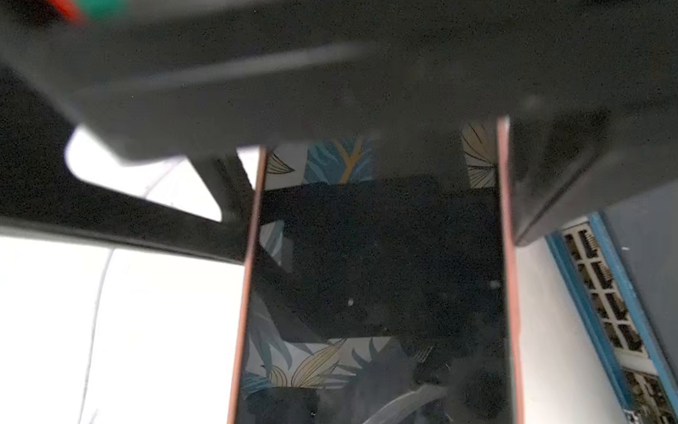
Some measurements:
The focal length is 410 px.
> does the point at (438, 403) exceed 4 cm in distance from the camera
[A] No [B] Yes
B
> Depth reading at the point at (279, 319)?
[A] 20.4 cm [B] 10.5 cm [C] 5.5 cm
B
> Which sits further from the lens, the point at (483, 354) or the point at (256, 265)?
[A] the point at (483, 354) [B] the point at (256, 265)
B
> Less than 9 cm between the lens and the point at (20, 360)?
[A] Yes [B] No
B
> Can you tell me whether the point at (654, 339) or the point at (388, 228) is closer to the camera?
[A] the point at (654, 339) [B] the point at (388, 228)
B
